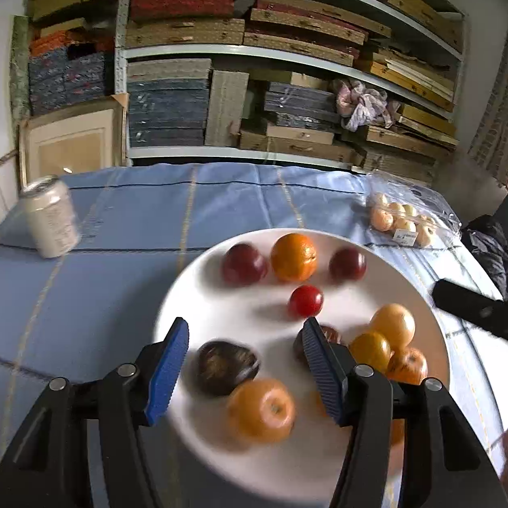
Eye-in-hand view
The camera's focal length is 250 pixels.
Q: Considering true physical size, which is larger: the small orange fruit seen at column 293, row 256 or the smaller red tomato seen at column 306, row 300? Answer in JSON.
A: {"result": "small orange fruit"}
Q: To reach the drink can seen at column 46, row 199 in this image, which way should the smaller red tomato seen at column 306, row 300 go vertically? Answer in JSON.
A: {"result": "up"}
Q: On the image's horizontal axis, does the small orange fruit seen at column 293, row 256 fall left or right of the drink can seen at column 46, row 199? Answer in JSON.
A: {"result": "right"}
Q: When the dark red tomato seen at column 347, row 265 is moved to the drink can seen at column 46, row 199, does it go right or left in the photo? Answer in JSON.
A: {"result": "left"}
